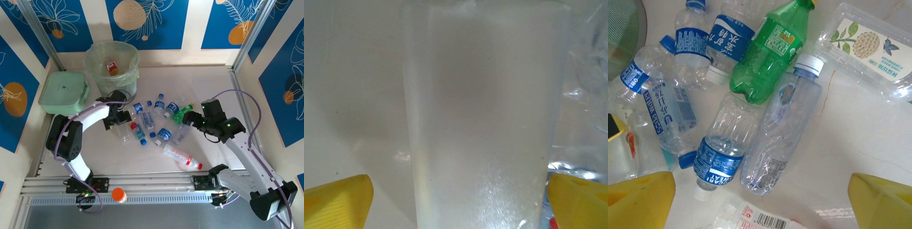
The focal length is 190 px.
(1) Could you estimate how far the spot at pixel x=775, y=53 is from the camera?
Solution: 22 cm.
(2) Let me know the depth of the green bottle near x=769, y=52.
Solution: About 22 cm.
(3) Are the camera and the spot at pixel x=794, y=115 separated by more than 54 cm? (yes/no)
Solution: no
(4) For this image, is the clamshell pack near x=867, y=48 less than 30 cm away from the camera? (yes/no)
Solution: yes
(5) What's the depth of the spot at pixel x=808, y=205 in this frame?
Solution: 25 cm, roughly.
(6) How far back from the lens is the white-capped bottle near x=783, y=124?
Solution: That's 22 cm.
